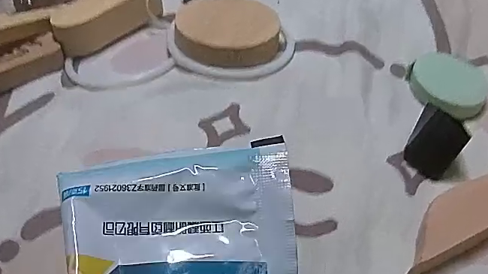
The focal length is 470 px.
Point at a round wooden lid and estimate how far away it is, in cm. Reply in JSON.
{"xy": [225, 34], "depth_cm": 26.6}
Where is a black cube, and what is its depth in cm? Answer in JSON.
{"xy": [435, 140], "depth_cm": 20.4}
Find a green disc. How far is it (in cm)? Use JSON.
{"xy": [447, 83], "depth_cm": 23.8}
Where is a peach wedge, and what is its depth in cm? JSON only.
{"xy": [465, 230], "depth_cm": 17.3}
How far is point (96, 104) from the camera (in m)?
0.263
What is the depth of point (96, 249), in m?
0.116
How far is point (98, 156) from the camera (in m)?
0.236
